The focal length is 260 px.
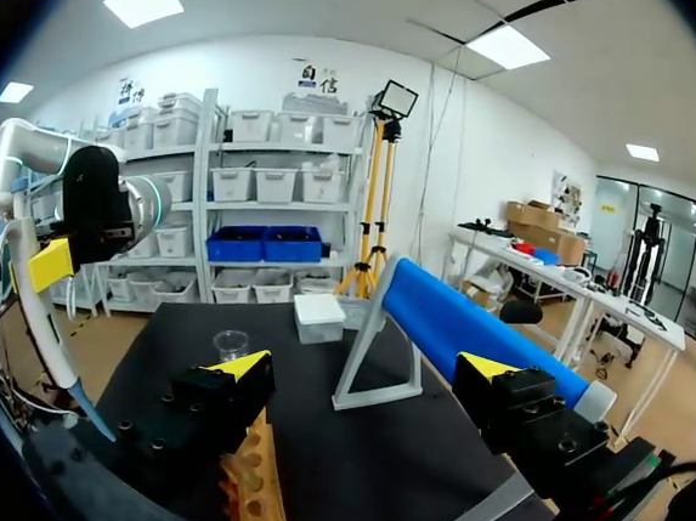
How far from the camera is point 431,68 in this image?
2.109m

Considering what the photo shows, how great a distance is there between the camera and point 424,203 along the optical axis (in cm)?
256.9

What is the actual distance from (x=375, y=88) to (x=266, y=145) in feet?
4.325

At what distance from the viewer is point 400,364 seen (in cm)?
50.4

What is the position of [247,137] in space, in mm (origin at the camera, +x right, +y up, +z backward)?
(-706, 843, -1529)

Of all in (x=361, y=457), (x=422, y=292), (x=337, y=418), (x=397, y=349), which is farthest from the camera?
(x=397, y=349)

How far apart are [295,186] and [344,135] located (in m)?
0.502

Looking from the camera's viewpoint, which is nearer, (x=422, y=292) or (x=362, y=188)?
(x=422, y=292)

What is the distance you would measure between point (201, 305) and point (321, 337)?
398 millimetres

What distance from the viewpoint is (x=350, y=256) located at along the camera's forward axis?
6.694 feet

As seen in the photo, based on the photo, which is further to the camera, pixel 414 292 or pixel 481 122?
pixel 481 122

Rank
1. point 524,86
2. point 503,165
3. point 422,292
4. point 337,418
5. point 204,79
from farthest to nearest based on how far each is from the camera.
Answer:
point 503,165
point 524,86
point 204,79
point 337,418
point 422,292

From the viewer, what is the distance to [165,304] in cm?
64.1

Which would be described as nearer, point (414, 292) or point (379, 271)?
point (414, 292)

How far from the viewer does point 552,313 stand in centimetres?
229.1

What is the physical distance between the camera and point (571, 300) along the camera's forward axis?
8.691ft

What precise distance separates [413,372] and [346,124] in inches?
67.12

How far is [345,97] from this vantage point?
6.752ft

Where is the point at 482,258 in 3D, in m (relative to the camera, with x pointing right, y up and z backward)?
(1.710, 0.038, -2.945)

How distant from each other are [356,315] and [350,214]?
5.694 ft

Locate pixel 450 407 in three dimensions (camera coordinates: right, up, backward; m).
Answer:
(0.179, -0.265, -0.379)

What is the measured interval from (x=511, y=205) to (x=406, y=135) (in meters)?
1.570

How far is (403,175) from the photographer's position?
2425mm
